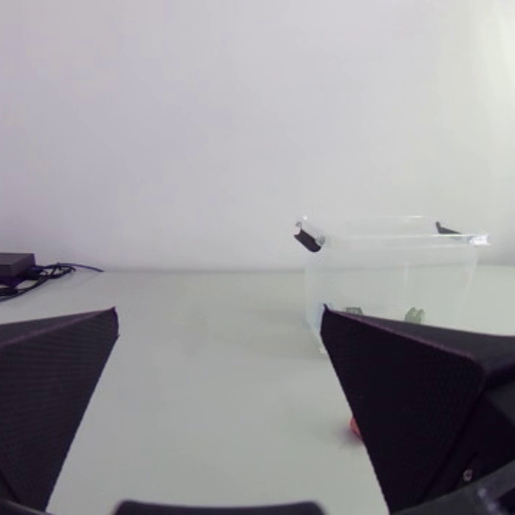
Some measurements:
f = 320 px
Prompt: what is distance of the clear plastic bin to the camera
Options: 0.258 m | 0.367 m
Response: 0.367 m

